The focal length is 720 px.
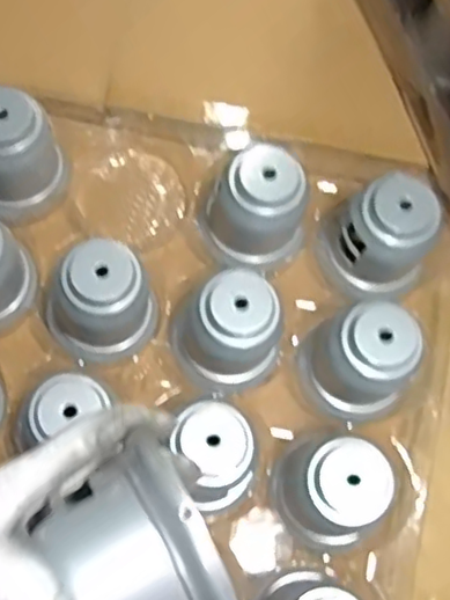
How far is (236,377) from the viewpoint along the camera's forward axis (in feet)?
1.93

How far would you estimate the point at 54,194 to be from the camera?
2.055ft

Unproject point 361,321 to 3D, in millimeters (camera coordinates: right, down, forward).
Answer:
(97, 18, 544)

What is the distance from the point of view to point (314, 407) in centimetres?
60.0

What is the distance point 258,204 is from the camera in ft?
1.89

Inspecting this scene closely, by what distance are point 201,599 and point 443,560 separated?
0.37 meters

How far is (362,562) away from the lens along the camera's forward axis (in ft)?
1.79

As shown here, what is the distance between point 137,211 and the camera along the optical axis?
657mm

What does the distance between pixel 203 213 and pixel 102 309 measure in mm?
156

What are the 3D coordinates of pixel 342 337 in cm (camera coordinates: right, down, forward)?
(8.5, 3.0, 54.8)

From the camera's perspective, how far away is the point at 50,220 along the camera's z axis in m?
0.63

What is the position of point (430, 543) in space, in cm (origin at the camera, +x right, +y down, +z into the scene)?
(17.0, 20.4, 59.8)

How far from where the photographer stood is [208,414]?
0.50 m

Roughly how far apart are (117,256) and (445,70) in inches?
13.98

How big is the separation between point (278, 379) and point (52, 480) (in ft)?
1.09

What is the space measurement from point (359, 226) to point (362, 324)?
0.296 feet

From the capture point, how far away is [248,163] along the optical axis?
58.2 cm
